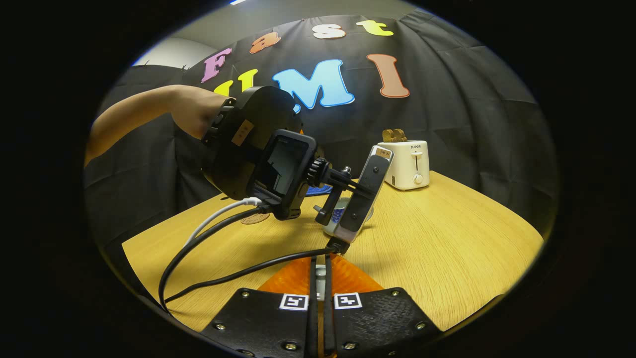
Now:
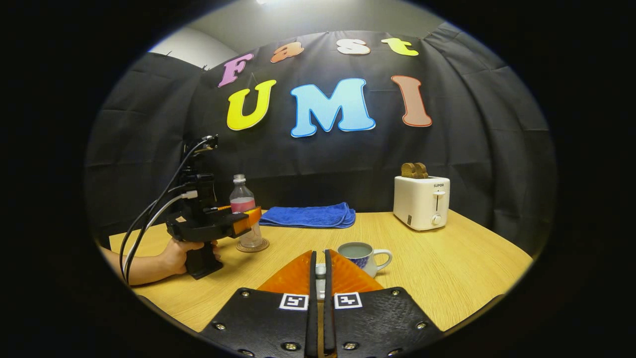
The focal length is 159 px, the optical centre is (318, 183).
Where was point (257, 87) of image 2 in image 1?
[240, 78]
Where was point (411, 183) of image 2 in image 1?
[390, 146]
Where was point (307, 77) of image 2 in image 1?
[286, 63]
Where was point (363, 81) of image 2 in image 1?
[340, 61]
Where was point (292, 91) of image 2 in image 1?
[274, 77]
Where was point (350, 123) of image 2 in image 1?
[330, 99]
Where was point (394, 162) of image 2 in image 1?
[376, 131]
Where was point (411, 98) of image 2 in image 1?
[387, 73]
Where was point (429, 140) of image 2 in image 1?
[408, 109]
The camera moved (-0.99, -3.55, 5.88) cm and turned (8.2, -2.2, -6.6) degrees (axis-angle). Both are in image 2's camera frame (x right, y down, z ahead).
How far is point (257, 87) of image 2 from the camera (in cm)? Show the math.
Same point in image 1: (240, 78)
Lens distortion: too large to triangulate
Depth by eye ≈ 65.6 cm
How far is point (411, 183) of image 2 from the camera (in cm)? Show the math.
Same point in image 1: (390, 146)
Lens distortion: too large to triangulate
Depth by eye ≈ 39.5 cm
